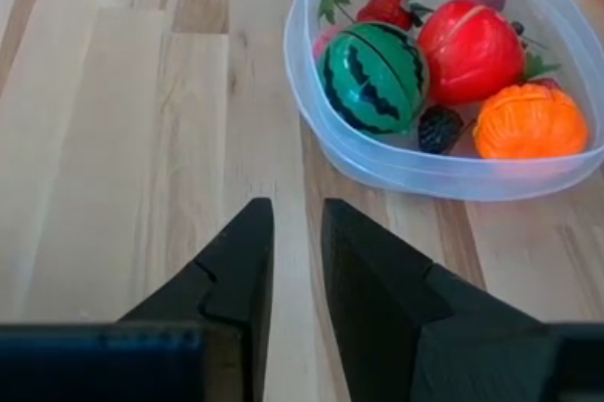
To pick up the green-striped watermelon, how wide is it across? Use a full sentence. To fit around the green-striped watermelon, the fingers should spread 5.0 cm.
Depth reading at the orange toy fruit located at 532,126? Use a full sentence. Seen from the camera, the orange toy fruit located at 532,126 lies at a depth of 24.0 cm.
